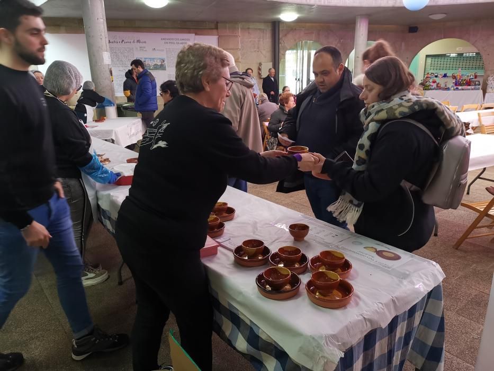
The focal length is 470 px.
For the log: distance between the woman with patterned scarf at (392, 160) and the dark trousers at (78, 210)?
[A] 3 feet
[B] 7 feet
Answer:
B
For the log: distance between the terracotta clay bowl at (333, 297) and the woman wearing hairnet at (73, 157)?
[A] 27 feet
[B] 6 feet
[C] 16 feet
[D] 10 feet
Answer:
B
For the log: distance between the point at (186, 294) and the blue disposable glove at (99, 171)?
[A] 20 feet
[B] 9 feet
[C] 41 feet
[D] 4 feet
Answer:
D
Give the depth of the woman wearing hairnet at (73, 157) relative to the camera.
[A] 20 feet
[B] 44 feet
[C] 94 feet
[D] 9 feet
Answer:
D
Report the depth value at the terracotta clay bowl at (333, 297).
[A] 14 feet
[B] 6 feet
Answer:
B
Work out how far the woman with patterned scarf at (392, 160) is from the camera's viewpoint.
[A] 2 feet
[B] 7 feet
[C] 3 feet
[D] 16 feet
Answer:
B
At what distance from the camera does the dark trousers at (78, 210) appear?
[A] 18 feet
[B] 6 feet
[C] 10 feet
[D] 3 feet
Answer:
C
